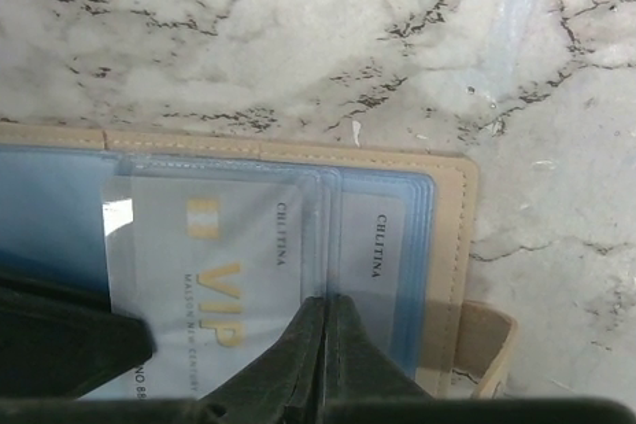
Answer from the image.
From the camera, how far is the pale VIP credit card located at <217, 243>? Approximately 14.9 centimeters.
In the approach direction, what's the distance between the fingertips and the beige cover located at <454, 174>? Approximately 2.4 centimeters.
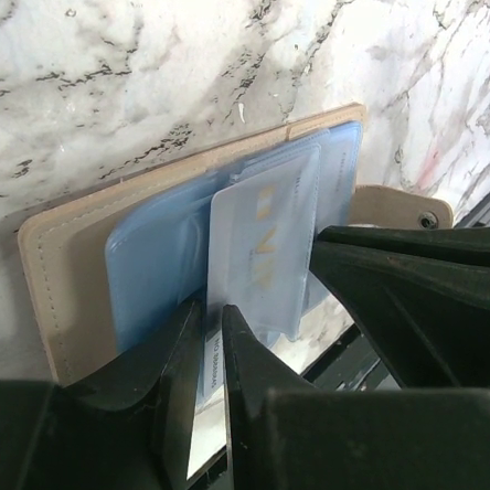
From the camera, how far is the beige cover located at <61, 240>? Approximately 10.0 centimeters.
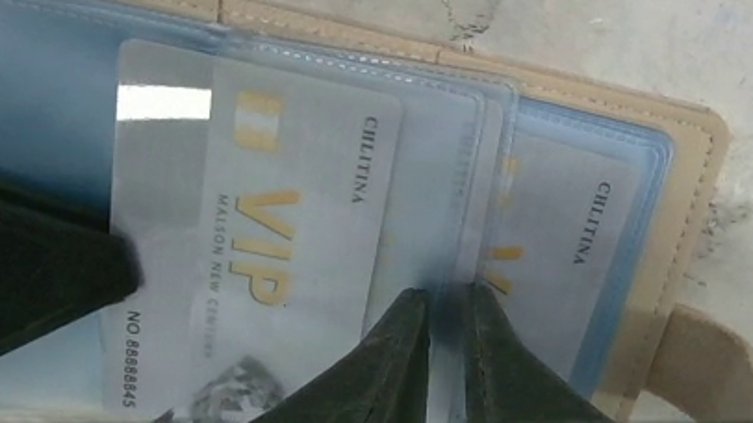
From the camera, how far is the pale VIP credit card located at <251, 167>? Approximately 14.3 centimeters.
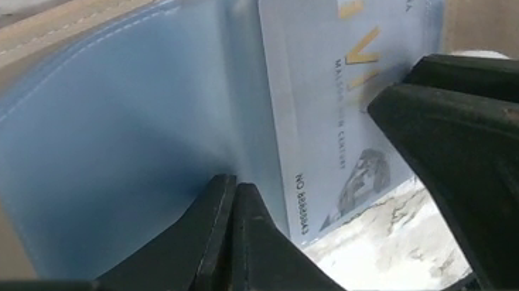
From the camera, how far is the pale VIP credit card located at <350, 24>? Approximately 14.8 centimeters.
